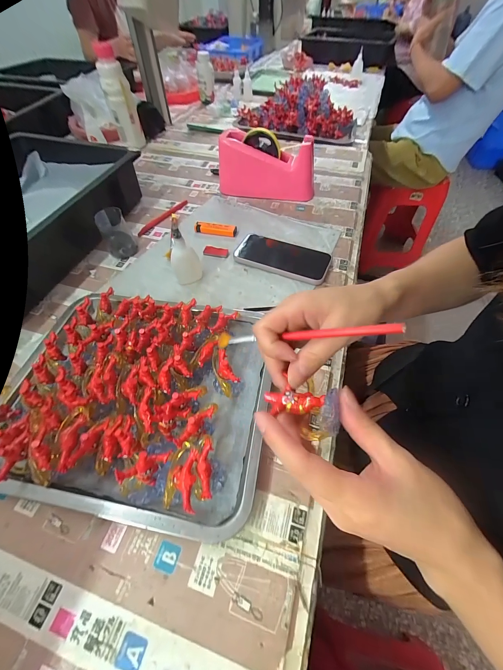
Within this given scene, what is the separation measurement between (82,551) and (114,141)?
37.61 inches

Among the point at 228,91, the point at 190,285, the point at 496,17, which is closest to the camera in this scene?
the point at 190,285

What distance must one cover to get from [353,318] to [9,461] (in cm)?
33.5

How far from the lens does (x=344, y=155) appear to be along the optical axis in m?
0.691

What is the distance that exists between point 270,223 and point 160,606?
56.2 cm

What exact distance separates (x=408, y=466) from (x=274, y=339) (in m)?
0.113

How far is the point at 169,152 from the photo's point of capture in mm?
758

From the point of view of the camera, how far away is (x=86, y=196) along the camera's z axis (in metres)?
0.456

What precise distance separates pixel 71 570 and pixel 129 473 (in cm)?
10.4

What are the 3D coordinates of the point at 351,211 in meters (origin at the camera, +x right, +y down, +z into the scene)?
(0.210, -0.258, 0.556)

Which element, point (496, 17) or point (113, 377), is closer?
point (113, 377)

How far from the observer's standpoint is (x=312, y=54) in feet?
4.455

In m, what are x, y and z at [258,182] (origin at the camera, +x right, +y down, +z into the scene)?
(0.016, -0.331, 0.576)

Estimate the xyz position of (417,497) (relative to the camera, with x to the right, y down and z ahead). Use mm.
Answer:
(92, 90, 148)

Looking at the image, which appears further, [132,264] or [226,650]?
[132,264]

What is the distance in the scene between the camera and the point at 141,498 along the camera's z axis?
25.3 centimetres

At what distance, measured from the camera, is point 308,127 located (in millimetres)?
753

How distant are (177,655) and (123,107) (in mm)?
1013

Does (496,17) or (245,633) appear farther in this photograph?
(496,17)

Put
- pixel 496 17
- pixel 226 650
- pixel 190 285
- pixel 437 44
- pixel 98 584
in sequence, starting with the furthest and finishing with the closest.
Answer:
pixel 437 44
pixel 496 17
pixel 190 285
pixel 98 584
pixel 226 650

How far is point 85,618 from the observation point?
219 mm

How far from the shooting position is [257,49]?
157.4 cm

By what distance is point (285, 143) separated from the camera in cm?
77.1
